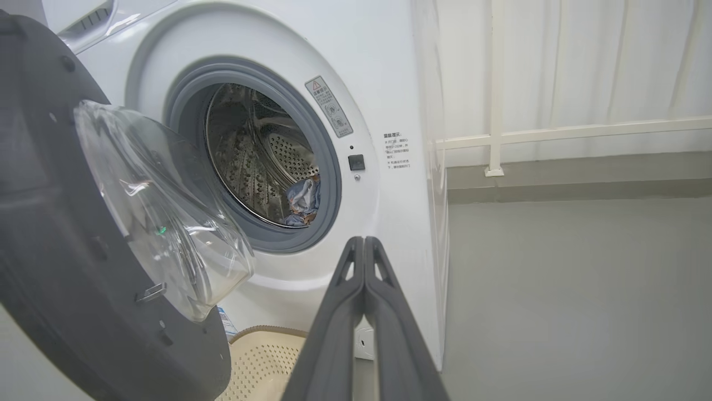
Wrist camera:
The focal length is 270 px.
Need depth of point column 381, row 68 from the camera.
12.1 inches
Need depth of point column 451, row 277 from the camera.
30.5 inches
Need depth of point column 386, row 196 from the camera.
15.1 inches
